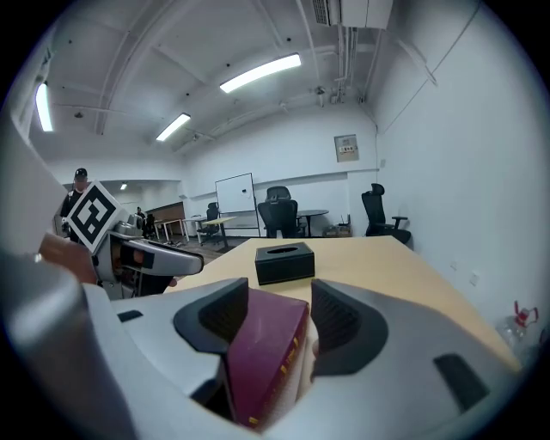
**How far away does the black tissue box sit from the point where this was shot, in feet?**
About 1.4 ft

